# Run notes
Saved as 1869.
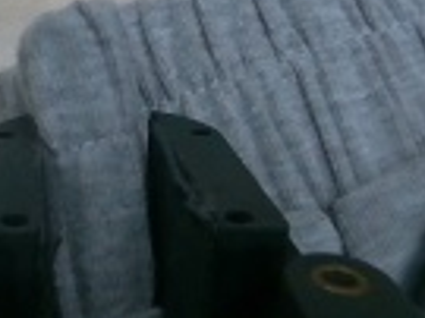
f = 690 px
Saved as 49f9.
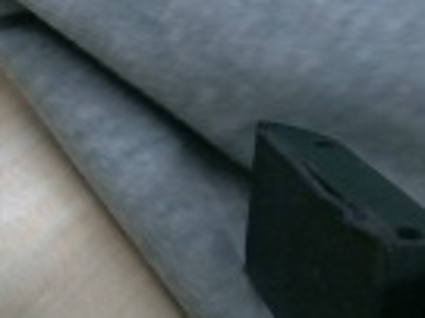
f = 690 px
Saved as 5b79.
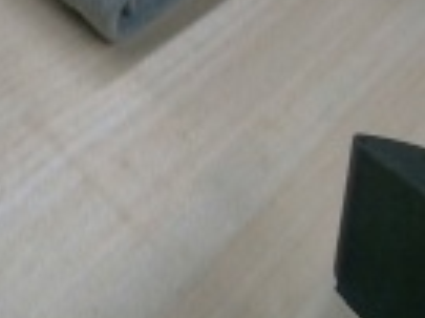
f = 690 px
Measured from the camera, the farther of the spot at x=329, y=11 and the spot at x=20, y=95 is the spot at x=329, y=11.
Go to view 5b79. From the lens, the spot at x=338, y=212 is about 14.1 cm away.
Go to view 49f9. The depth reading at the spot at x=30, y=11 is 10.3 cm.
